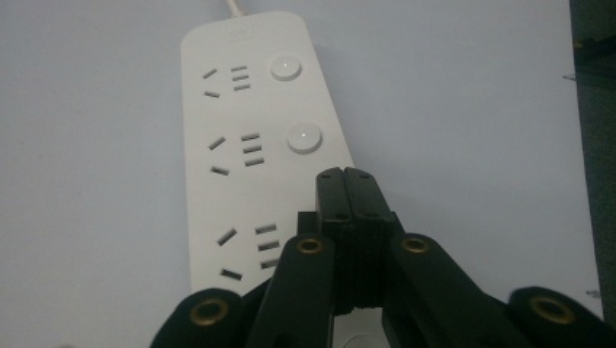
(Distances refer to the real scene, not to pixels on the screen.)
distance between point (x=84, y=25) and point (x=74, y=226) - 15.7 centimeters
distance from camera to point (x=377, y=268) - 7.5 centimeters
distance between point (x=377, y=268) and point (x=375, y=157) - 9.6 centimeters
